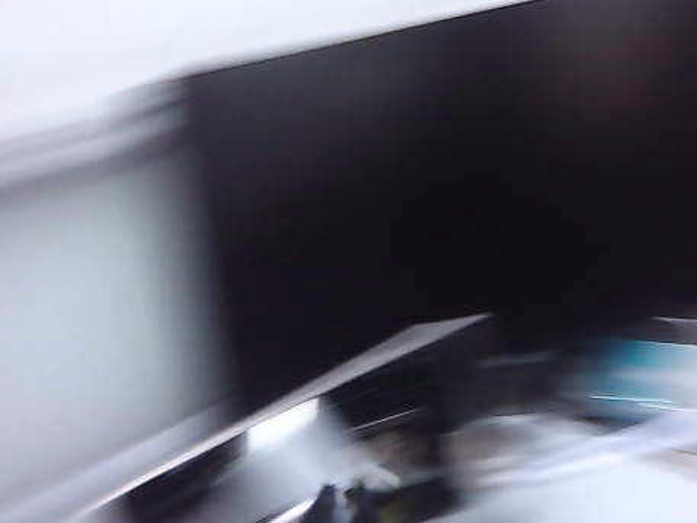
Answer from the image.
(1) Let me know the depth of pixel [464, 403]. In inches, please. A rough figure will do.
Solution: 27 in
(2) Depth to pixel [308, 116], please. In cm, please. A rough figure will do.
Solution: 58 cm
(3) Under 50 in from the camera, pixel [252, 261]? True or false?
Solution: true
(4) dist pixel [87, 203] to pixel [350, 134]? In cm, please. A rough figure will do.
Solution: 24 cm
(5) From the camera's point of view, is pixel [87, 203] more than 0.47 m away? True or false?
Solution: true
